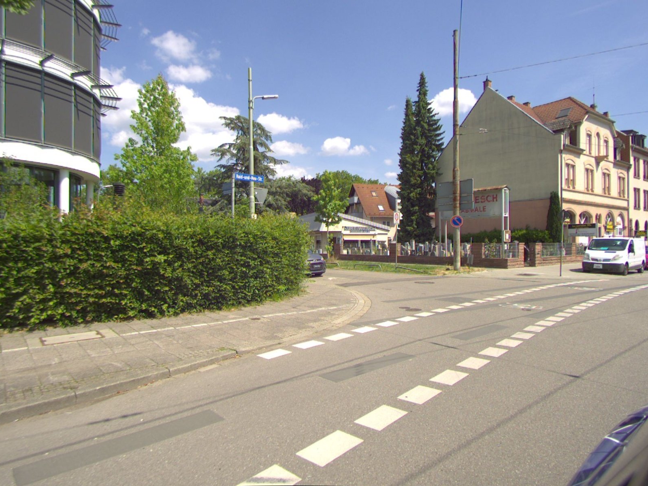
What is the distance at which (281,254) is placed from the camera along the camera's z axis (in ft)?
33.4

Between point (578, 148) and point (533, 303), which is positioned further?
point (578, 148)

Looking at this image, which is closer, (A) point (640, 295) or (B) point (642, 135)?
(A) point (640, 295)

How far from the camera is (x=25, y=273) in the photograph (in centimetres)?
612

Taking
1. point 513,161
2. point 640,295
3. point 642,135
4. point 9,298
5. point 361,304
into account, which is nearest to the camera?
point 9,298

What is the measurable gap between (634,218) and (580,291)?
4193 centimetres

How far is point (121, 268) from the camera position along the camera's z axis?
7.12 metres

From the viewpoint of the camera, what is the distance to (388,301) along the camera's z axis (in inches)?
404

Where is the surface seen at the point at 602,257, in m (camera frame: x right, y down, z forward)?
(14.46, 0.71, 22.10)

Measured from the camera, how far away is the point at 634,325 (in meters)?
7.53

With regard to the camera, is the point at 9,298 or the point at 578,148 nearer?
the point at 9,298

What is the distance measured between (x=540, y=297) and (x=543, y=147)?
29480mm

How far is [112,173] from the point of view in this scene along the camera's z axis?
57.2 feet

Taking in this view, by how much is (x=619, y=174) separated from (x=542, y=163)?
12776 mm

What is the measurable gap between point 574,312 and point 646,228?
49.7 m

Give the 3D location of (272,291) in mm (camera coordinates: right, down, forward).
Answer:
(-1289, 1162, 9991)

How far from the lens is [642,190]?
47.3m

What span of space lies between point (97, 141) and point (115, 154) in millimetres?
1601

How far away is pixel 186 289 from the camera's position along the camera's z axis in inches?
317

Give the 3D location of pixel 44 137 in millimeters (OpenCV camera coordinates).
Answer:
(-9627, -3481, 13126)

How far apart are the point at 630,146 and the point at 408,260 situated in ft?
109

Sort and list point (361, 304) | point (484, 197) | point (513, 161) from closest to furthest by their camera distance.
1. point (361, 304)
2. point (484, 197)
3. point (513, 161)

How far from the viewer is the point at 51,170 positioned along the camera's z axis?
14.1 metres
